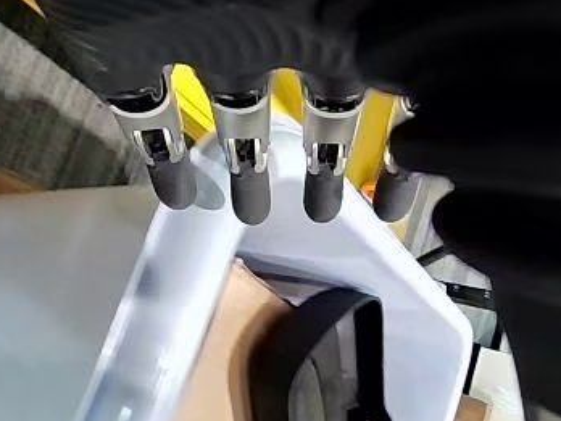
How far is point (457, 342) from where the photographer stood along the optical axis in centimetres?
44.6

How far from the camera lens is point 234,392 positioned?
0.953 feet

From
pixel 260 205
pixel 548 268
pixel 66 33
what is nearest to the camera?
pixel 548 268

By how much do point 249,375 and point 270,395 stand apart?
2.0cm

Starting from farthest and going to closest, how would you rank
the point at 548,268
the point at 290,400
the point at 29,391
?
the point at 290,400 > the point at 29,391 > the point at 548,268

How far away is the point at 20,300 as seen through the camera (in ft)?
0.818

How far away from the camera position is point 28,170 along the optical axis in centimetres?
54.5

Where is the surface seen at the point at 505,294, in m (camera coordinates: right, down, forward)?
(0.028, 0.011, 0.063)

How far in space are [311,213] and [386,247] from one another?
13.0 centimetres

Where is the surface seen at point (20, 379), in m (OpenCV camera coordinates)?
(-0.118, 0.076, 0.218)

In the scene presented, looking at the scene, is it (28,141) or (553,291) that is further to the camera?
(28,141)

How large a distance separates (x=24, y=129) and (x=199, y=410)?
399 millimetres

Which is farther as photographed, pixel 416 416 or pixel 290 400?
pixel 416 416

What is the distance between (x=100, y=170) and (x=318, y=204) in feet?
1.631

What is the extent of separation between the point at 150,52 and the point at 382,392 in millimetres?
359

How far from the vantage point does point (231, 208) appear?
0.180 meters

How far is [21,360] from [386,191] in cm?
18.1

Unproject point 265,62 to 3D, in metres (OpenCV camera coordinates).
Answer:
(-0.003, -0.024, 0.090)

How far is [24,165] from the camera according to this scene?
541 mm

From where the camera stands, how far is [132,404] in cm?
15.3

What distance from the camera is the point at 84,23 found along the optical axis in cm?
8.7

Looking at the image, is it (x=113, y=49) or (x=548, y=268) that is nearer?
(x=548, y=268)

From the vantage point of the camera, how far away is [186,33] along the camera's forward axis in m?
0.086
